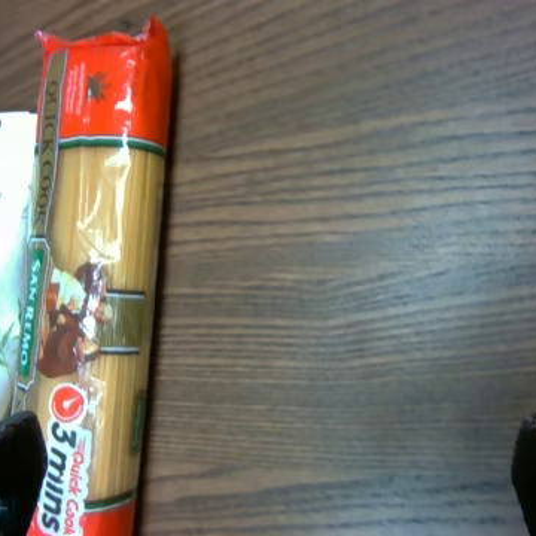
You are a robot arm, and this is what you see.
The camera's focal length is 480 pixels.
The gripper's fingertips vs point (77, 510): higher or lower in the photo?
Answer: Higher.
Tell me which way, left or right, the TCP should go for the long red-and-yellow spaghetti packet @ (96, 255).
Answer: Left.
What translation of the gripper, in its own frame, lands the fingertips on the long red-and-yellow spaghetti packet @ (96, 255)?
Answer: 0.092 m to the left, 0.025 m down, 0.150 m forward.
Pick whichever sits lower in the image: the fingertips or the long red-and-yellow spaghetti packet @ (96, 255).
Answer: The fingertips.
